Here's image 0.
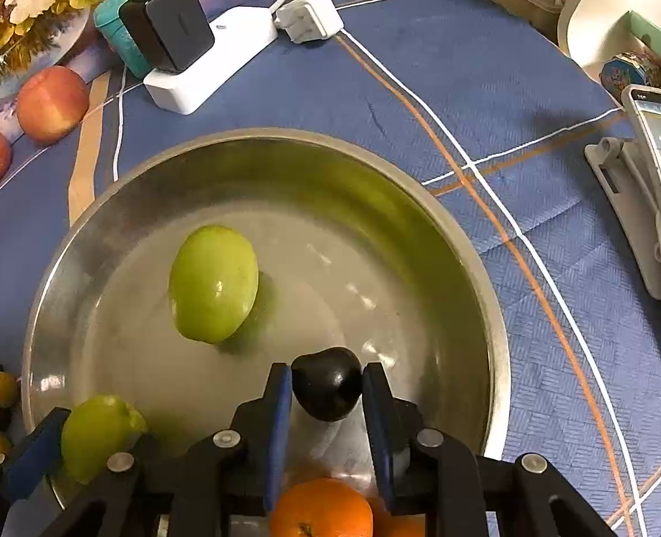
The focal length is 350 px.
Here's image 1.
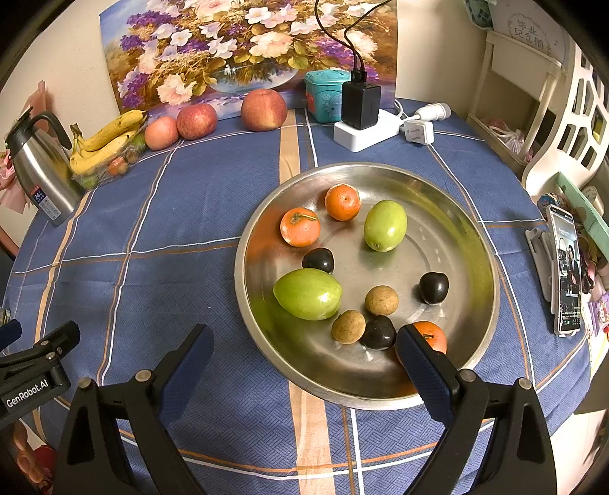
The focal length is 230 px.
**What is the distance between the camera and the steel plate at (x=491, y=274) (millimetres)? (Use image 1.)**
The steel plate at (x=491, y=274) sits about 162 mm away.

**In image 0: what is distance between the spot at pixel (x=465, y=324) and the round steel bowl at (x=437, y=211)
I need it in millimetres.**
I'd say 46 mm.

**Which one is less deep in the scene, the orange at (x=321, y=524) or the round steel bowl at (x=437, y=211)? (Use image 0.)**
The orange is nearer.

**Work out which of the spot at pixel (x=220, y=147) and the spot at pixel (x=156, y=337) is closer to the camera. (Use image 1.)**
The closer one is the spot at pixel (x=156, y=337).

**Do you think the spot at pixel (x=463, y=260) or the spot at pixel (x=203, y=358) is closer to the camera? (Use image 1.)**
The spot at pixel (x=203, y=358), it seems.

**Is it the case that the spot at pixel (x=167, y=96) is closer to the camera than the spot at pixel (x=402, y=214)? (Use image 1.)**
No.

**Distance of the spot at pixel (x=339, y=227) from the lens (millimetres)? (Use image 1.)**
It's about 232 mm away.

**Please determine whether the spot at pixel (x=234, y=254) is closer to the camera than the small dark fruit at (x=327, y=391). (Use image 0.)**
No.

